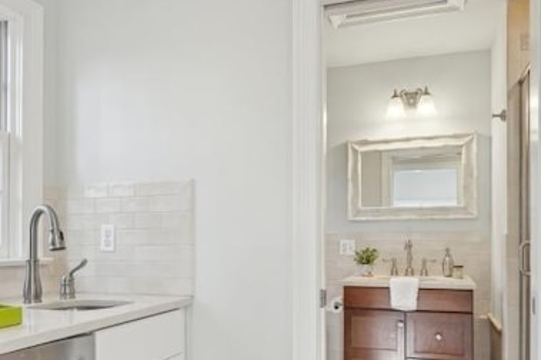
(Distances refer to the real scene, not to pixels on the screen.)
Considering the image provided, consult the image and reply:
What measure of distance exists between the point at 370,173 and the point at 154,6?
1945 mm

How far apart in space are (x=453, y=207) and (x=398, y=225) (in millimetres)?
399

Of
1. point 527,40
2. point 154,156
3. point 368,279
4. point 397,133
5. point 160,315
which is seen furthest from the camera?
point 397,133

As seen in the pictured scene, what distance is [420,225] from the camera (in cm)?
318

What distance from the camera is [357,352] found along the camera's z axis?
8.97ft

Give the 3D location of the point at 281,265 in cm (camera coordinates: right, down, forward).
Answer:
(5, 33, 173)

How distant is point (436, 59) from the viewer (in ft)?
10.9

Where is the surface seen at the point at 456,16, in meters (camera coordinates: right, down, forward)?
(1.13, -0.98, 2.76)

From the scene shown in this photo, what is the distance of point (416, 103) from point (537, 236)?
79.5 inches

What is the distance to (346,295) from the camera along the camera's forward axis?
2.80 meters

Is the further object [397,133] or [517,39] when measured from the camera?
[397,133]

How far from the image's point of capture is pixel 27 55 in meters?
2.14

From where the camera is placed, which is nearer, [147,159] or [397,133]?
[147,159]

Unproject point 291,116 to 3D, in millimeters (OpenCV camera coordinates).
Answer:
(88, -238, 1762)

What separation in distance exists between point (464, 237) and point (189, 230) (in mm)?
2071

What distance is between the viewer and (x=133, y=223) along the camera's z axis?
2.01 meters

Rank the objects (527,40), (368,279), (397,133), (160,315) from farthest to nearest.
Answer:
(397,133) → (368,279) → (527,40) → (160,315)

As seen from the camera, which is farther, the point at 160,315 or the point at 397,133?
the point at 397,133

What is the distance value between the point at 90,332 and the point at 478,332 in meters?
2.65

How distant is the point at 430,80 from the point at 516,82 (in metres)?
0.95

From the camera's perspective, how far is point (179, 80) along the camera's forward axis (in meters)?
2.00

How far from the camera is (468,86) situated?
10.6 feet

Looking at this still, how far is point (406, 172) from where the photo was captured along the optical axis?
330 cm
